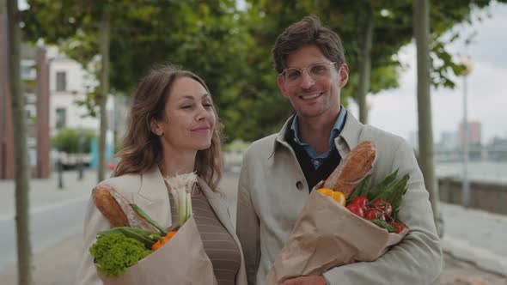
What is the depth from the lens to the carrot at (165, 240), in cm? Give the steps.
Edge pixels: (152, 249), (175, 230)
Physical size across the line of sight ≈ 12.4 cm
Size in the image = √((175 - 152)² + (249 - 230)²) = 30 px
Focal length ≈ 570 px
Depth = focal length · physical size / size in the image = 570 · 12.4 / 30 = 235.6 cm
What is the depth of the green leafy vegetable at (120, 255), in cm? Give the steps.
Edge pixels: (97, 271), (139, 240)
Physical size across the line of sight ≈ 20.3 cm
Size in the image = √((139 - 97)² + (271 - 240)²) = 52 px
Depth = focal length · physical size / size in the image = 570 · 20.3 / 52 = 222.5 cm
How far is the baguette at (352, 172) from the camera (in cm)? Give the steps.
Edge pixels: (372, 142), (331, 189)
Physical size across the line of sight ≈ 25.1 cm
Size in the image = √((372 - 331)² + (189 - 142)²) = 62 px
Depth = focal length · physical size / size in the image = 570 · 25.1 / 62 = 230.8 cm
